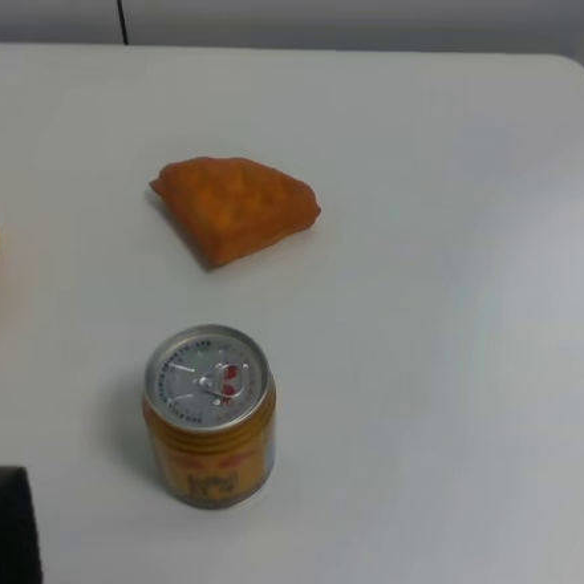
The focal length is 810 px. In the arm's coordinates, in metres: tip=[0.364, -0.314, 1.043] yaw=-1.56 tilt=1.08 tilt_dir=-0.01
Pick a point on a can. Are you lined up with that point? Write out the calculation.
Can: at (210, 416)
Spot straight below the gripper: below the image
Error right in the image ~ -0.045 m
Error up in the image ~ 0.149 m
Image right, in the arm's axes = (cos(yaw), sin(yaw)) = (cos(-1.56), sin(-1.56)) = (0.011, -1.000)
Image up, in the arm's axes = (-sin(yaw), cos(yaw)) = (1.000, 0.011)
Move = error right * image right + error up * image up = -0.045 * (0.011, -1.000) + 0.149 * (1.000, 0.011) = (0.149, 0.047) m
New position = tip + move = (0.364, -0.314) + (0.149, 0.047) = (0.513, -0.267) m
Distance to move = sqrt(0.149**2 + 0.047**2) = 0.156 m
Lined up (within 0.02 m)? 0.156 >= 0.02, so no
